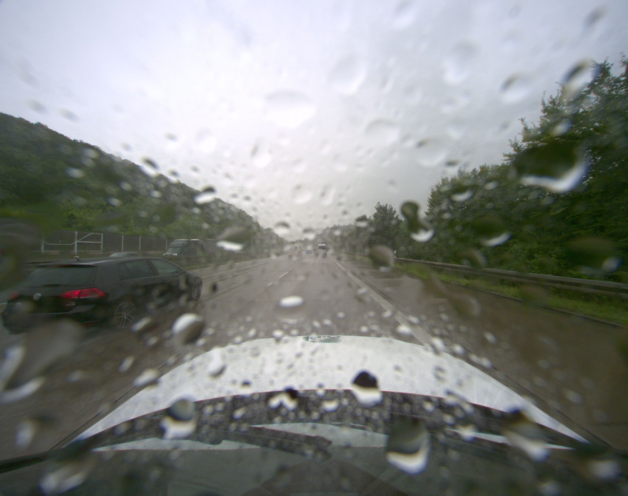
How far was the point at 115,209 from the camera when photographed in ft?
176

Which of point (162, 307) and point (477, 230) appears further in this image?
point (477, 230)

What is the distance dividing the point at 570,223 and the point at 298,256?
103 feet

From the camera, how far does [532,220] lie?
1139 cm

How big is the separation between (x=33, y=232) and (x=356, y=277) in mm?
41783

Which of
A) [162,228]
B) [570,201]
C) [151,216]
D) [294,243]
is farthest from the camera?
[151,216]

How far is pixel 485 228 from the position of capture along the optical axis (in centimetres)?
1461

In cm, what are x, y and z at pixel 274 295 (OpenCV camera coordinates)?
(-145, 158, 771)

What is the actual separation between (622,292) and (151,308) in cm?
985

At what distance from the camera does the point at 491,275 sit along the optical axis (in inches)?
328

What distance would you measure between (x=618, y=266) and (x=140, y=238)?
59.7 m

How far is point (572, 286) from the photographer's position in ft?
18.6

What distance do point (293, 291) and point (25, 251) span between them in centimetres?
4038

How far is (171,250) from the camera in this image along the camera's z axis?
56.0m

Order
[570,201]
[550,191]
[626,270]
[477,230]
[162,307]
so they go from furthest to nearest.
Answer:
[477,230], [570,201], [550,191], [626,270], [162,307]

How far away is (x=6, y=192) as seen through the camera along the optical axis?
57.3 meters

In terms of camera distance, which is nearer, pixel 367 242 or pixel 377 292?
pixel 377 292

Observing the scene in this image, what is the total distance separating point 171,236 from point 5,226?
28956 millimetres

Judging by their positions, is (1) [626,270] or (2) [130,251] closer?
(1) [626,270]

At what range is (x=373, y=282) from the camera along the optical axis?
1021 centimetres

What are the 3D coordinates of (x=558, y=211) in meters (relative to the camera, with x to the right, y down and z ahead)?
(10.34, -1.51, 10.11)

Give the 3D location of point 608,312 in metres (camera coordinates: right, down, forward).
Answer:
(5.83, 1.31, 4.71)

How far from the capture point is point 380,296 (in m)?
7.19
